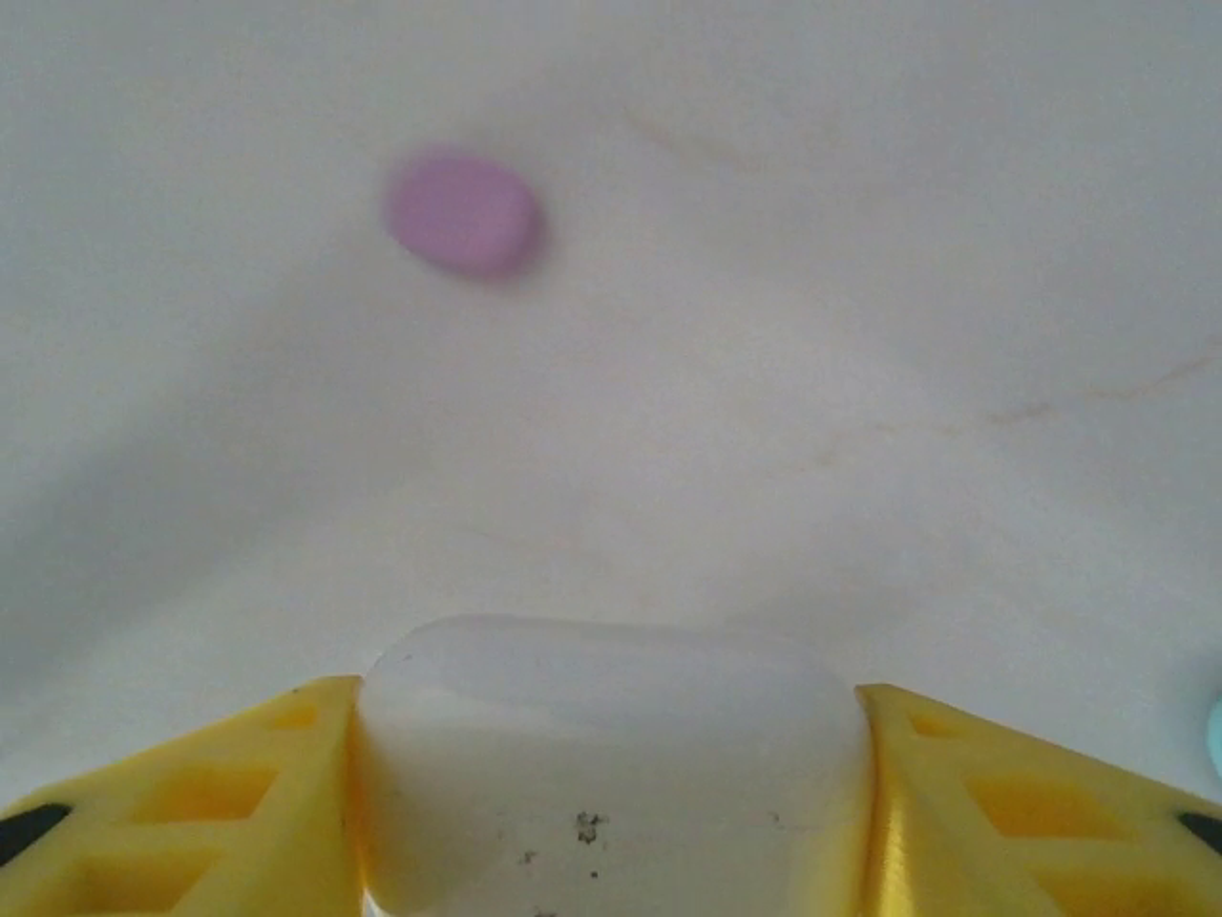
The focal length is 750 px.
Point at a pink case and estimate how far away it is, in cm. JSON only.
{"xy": [463, 213], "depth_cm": 27.0}
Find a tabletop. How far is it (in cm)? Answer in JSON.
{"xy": [860, 287], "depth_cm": 25.1}
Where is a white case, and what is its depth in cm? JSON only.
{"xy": [608, 805], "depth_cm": 7.7}
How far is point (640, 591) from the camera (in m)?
0.26
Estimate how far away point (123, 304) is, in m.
0.34
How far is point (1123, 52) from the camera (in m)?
0.23
